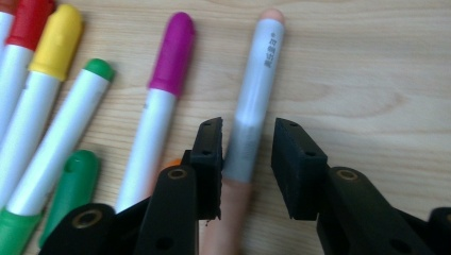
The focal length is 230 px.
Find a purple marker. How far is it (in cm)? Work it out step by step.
Position in the image: (166, 82)
Endpoints: (143, 110), (170, 117)
Apparent size = √((170 - 143)² + (117 - 110)²) = 28 px
Real size ≈ 1.3 cm
Depth = focal length × real size / apparent size = 230 × 1.3 / 28 = 10.7 cm
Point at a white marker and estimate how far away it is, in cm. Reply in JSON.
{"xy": [49, 66], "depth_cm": 13.3}
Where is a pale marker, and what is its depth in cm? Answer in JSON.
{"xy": [222, 231], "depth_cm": 10.3}
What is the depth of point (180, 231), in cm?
5.0
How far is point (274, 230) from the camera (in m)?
0.108
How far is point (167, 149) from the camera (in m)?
0.125
